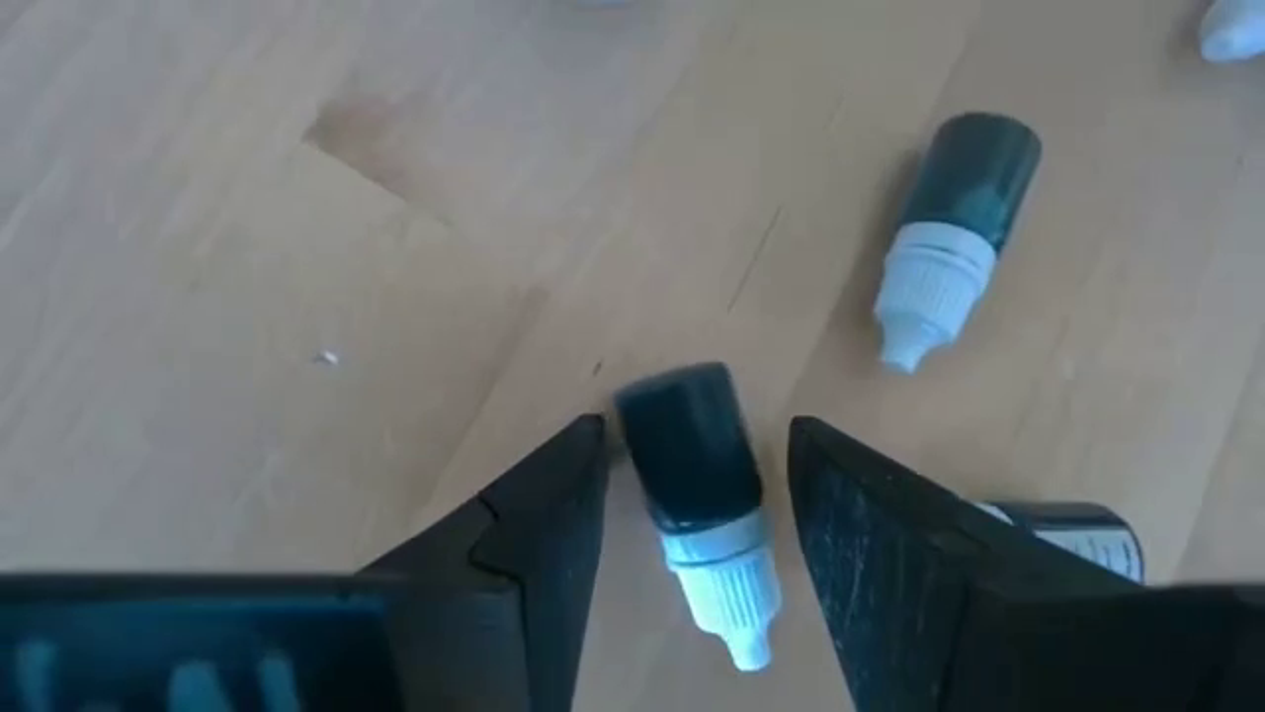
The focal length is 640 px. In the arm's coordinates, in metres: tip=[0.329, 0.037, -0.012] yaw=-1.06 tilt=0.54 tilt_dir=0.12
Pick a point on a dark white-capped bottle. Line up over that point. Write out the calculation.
Dark white-capped bottle: at (690, 459)
Where the gripper would land: (691, 466)
Offset right in the picture ≈ -0.006 m
Offset up in the picture ≈ 0.002 m
Picture right, in the arm's axes = (cos(yaw), sin(yaw)) = (cos(-1.06), sin(-1.06)) = (0.489, -0.872)
Picture up, in the arm's axes = (-sin(yaw), cos(yaw)) = (0.872, 0.489)
Move = offset right × picture right + offset up × picture up = -0.006 × (0.489, -0.872) + 0.002 × (0.872, 0.489) = (-0.001, 0.006) m
Target = tip + move = (0.329, 0.037) + (-0.001, 0.006) = (0.328, 0.043) m
Length of the move = √((-0.001)² + 0.006²) = 0.006 m
Lined up to begin with (within 0.02 m)? 0.006 < 0.02, so yes
